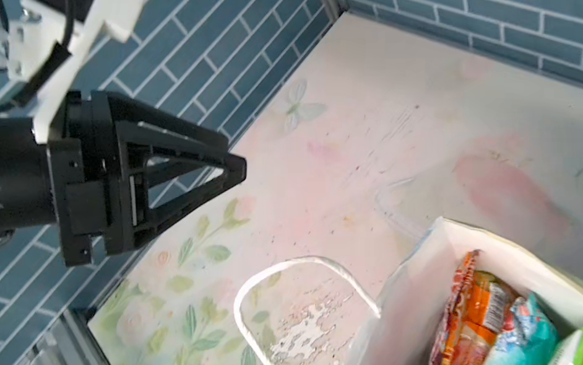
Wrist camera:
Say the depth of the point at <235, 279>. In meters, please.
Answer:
Approximately 0.656 m.
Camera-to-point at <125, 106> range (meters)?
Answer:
Approximately 0.247 m.
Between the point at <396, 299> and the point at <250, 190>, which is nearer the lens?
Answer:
The point at <396, 299>.
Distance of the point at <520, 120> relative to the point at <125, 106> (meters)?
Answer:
Approximately 0.532 m.
